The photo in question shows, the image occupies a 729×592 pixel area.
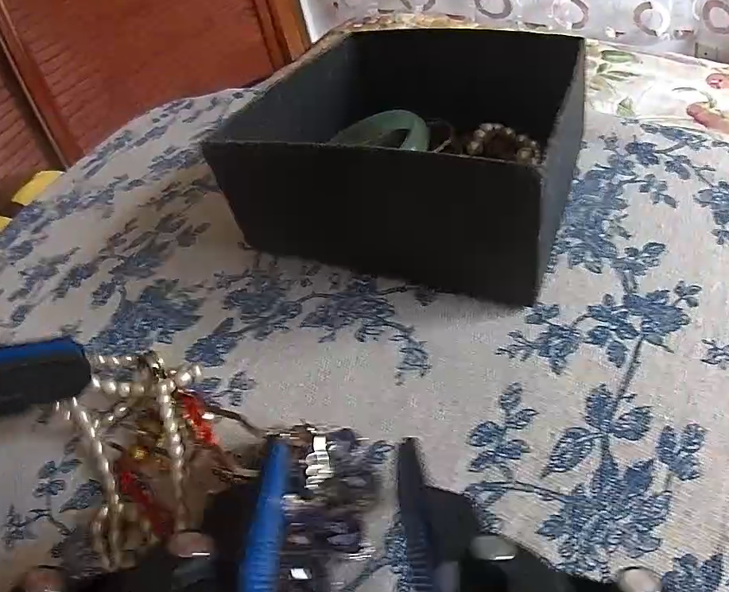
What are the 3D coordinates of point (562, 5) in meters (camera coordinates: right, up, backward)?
(0.795, 1.168, -1.593)

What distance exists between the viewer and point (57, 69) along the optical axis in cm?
72.8

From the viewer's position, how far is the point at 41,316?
0.222 meters

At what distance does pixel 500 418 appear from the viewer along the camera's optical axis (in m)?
0.136

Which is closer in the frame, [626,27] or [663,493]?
[663,493]

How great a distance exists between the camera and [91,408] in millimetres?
169

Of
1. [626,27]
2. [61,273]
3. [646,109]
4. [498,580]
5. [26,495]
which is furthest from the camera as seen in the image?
[626,27]

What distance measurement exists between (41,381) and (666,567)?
0.192 metres

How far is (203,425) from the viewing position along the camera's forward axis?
0.147 metres

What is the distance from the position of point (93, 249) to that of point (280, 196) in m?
0.149

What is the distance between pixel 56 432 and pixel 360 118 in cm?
21.7

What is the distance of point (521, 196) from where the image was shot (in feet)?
0.425

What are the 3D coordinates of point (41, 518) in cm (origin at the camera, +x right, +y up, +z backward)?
(-11.8, -8.0, -13.7)

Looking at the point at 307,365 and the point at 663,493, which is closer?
the point at 663,493

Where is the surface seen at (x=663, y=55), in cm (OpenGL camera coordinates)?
(76.6, 62.9, -97.2)

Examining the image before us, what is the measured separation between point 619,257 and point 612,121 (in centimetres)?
11.5

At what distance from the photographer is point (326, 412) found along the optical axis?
15.0 centimetres

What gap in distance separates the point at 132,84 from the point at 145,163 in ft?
2.493

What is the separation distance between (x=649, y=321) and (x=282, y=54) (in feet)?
4.608

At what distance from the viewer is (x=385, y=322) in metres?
0.171

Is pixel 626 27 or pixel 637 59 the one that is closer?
pixel 637 59

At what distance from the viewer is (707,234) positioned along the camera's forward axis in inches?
6.64

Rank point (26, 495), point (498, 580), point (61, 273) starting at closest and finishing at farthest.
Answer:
point (498, 580) → point (26, 495) → point (61, 273)
